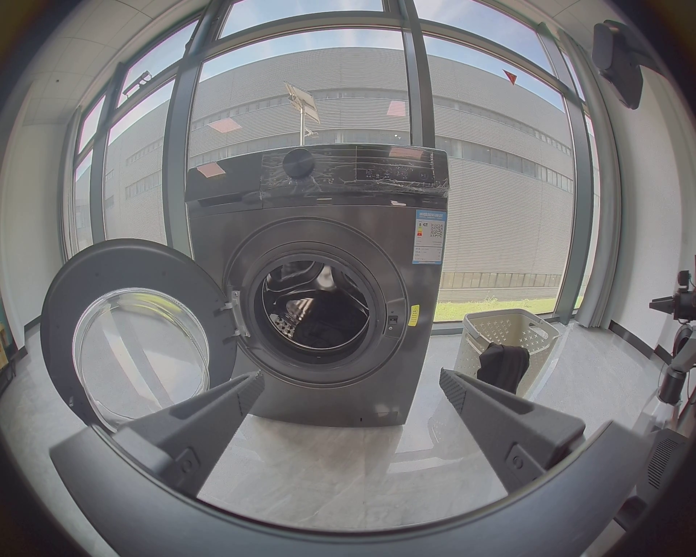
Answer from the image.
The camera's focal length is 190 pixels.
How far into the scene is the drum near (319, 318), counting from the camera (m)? 0.616 m.
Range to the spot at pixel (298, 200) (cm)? 34.4 cm.
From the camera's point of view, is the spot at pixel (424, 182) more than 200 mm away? Yes.
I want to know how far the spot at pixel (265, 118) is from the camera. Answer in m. 0.809 m.
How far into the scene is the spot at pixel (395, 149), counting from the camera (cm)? 31.4 cm.
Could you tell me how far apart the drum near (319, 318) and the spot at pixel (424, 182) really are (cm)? 49.5 cm.
